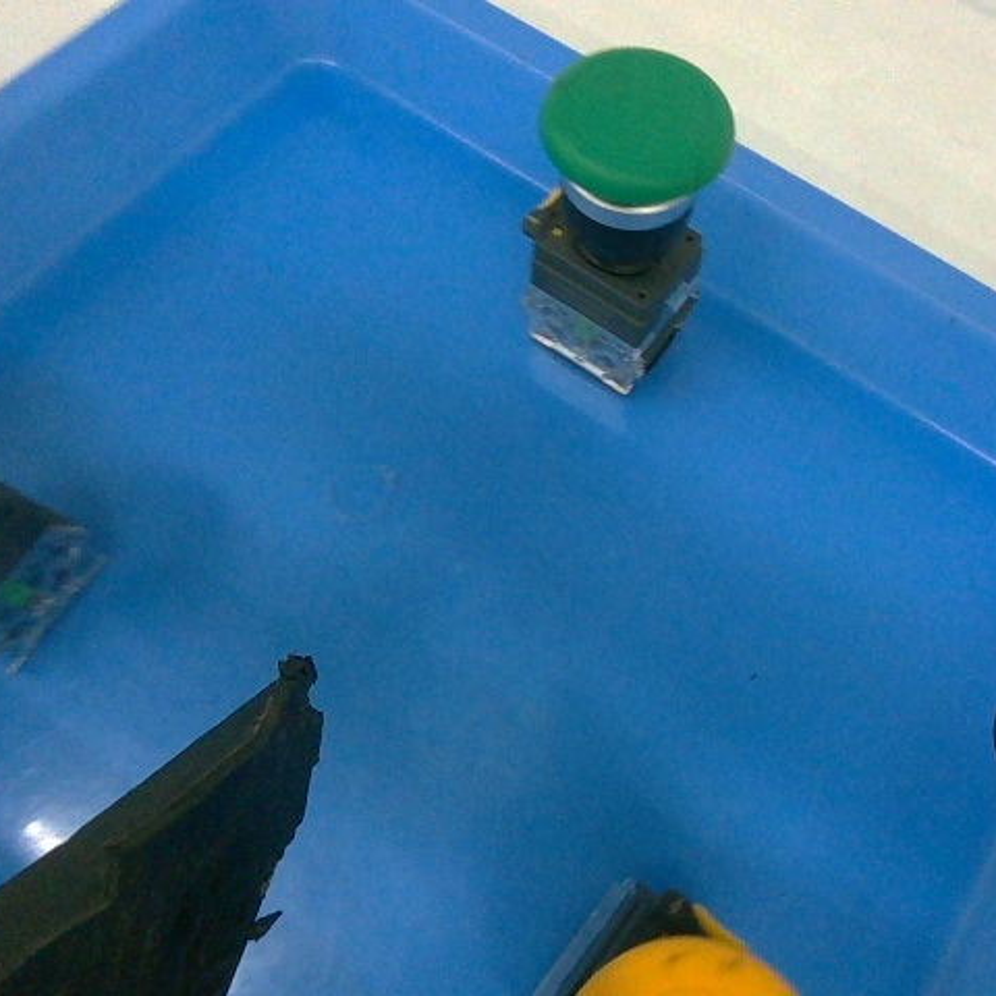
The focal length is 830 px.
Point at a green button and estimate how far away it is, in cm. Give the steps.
Location: (635, 119)
Endpoints: (540, 127), (733, 127)
Span in the image = 733 - 540 = 193 px
Physical span ≈ 3.8 cm
Distance from the camera = focal length · physical span / span in the image = 830 · 3.8 / 193 = 16.3 cm
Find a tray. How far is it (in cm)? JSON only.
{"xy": [689, 633], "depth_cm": 20.3}
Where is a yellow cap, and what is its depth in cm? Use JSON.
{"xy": [673, 965], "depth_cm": 12.9}
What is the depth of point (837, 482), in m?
0.221
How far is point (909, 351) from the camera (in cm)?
22.2
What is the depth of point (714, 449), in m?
0.221
